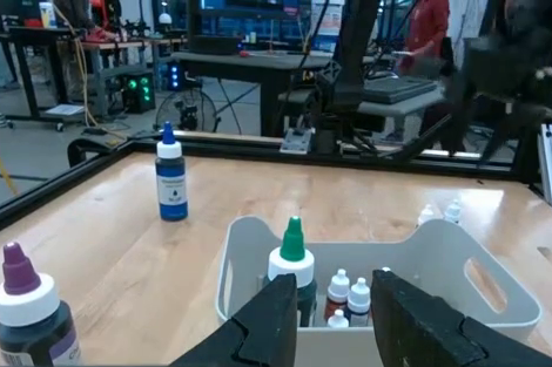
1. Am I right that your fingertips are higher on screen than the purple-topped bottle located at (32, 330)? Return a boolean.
True
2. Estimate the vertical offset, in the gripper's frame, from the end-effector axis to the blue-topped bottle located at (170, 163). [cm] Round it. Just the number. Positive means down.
+4
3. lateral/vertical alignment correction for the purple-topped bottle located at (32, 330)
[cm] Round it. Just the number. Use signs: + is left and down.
(+14, +6)
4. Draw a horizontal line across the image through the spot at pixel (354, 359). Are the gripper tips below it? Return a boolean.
False
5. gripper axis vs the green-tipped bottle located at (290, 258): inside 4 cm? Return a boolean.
False
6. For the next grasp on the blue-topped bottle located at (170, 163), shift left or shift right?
left
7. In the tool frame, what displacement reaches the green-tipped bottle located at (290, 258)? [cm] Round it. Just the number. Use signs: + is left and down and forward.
(+1, +5, +12)
